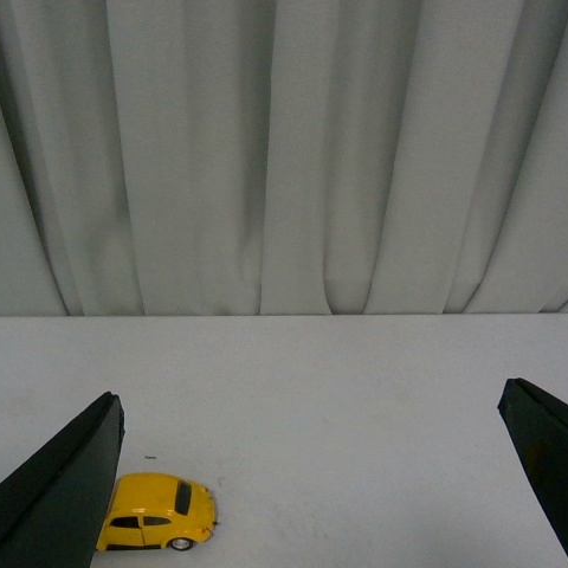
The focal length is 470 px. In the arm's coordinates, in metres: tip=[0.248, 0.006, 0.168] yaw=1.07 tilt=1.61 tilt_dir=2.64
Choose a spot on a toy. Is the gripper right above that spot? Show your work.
Toy: at (156, 509)
Spot straight below the gripper: below the image
Gap right in the image ≈ -0.080 m
Gap up in the image ≈ 0.138 m
Image right, in the arm's axes = (cos(yaw), sin(yaw)) = (cos(1.07), sin(1.07)) = (0.480, 0.877)
Image up, in the arm's axes = (-sin(yaw), cos(yaw)) = (-0.877, 0.480)
Move = gap right * image right + gap up * image up = -0.080 * (0.480, 0.877) + 0.138 * (-0.877, 0.480) = (-0.159, -0.004) m
Target = tip + move = (0.248, 0.006) + (-0.159, -0.004) = (0.089, 0.002) m
Distance to move = sqrt((-0.159)^2 + (-0.004)^2) = 0.159 m
Lined up (within 0.02 m)? 0.159 >= 0.02, so no
